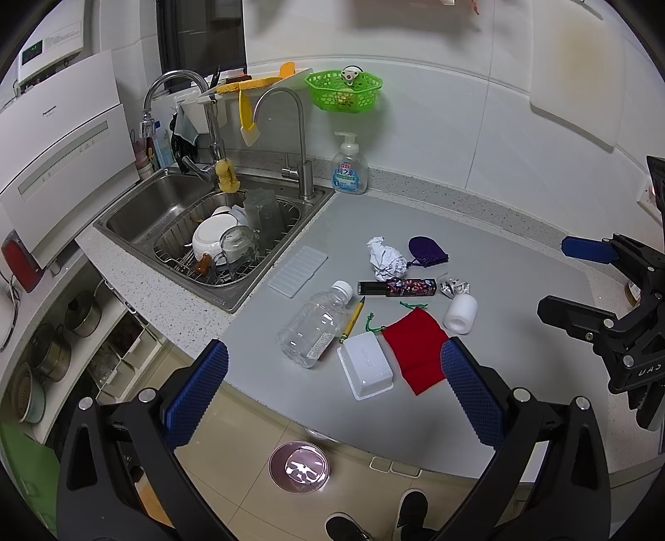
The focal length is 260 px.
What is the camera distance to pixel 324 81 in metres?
0.45

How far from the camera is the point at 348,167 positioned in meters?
0.55

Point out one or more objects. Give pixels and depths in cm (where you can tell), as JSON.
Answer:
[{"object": "empty clear bottle", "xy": [316, 325]}, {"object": "grey countertop", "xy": [499, 333], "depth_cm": 33.6}, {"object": "white foam roll", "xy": [460, 314], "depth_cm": 32.2}, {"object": "soap pump", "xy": [350, 167], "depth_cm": 55.2}, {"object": "ridged white tray", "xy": [297, 271], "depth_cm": 42.1}, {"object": "crinkled clear wrapper", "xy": [453, 287]}]

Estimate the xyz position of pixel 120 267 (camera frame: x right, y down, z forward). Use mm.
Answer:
(-497, -6, 448)

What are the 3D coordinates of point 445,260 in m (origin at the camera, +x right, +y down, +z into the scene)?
(0.211, -0.018, 0.442)

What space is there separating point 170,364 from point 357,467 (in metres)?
1.05

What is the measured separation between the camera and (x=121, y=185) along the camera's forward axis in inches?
26.65

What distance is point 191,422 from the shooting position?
0.07m

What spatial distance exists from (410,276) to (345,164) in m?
0.30

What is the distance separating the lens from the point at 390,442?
0.25 meters

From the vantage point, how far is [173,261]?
0.47m

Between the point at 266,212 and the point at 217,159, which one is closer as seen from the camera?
the point at 266,212

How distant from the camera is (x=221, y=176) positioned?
55.3 cm

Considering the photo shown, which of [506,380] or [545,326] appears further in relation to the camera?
[545,326]

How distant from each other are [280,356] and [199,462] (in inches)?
39.53

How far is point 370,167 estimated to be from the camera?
584 millimetres

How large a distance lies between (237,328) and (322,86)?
20.16 inches

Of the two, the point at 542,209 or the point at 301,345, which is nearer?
the point at 301,345
